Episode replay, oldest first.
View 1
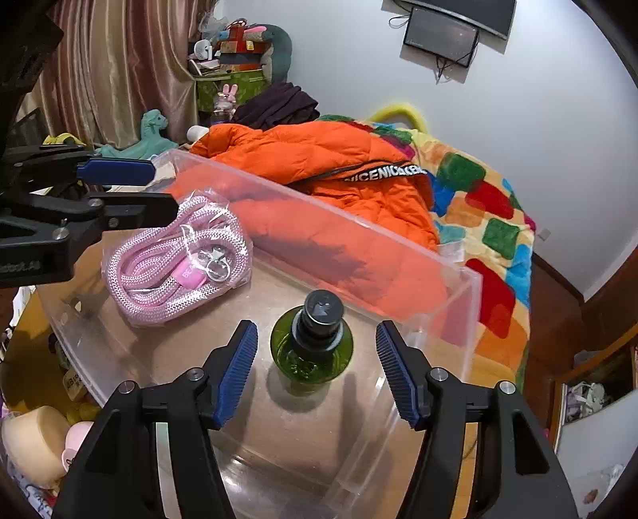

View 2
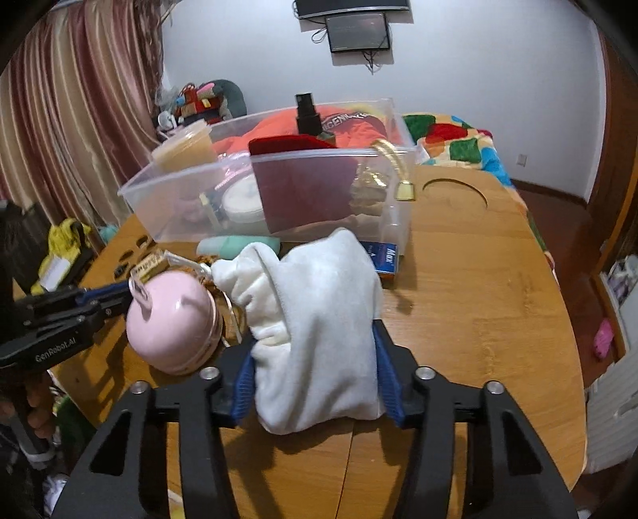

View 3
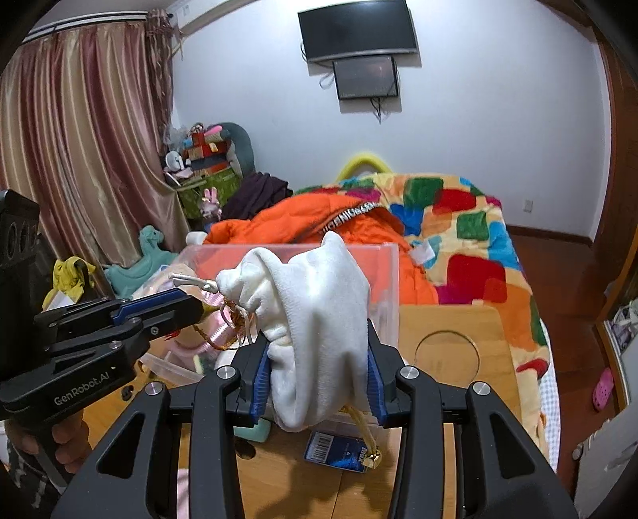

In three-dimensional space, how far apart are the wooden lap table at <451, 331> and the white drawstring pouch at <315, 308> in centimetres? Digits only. 20.6
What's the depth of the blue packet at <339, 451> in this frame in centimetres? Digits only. 14.6
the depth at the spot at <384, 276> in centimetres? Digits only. 24.2
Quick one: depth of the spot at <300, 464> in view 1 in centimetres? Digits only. 11.7
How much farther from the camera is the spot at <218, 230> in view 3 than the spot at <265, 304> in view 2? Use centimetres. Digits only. 41.4
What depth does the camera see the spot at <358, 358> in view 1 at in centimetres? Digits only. 16.6
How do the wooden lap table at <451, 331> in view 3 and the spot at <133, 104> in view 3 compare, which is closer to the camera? wooden lap table at <451, 331> in view 3
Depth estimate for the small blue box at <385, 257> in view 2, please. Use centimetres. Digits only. 15.2
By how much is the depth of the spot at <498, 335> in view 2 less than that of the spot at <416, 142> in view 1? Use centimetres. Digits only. 64.6
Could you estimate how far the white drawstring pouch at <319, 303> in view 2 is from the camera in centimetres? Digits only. 9.5
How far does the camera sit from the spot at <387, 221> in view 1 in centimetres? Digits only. 27.9
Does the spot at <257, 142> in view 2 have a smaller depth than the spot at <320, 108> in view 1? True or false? True
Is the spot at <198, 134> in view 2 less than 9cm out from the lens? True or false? False
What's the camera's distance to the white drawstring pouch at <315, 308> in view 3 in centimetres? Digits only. 8.6
